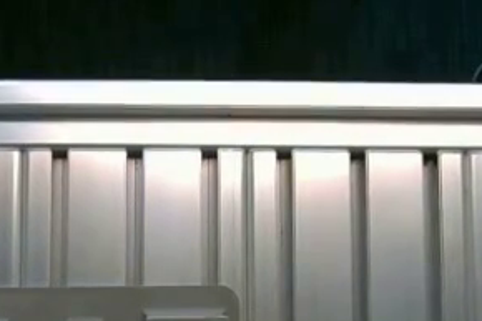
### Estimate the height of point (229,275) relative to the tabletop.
It's 0.0 centimetres up.

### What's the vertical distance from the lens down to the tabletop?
The camera is at 34.5 centimetres.

